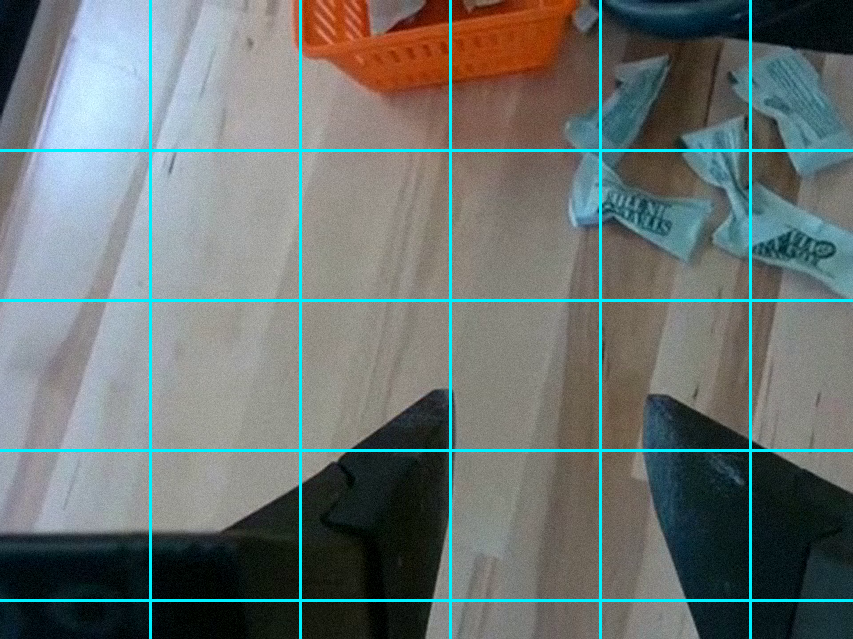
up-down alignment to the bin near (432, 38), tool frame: up 84mm
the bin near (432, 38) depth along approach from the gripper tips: 150mm
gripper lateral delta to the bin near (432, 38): left 39mm
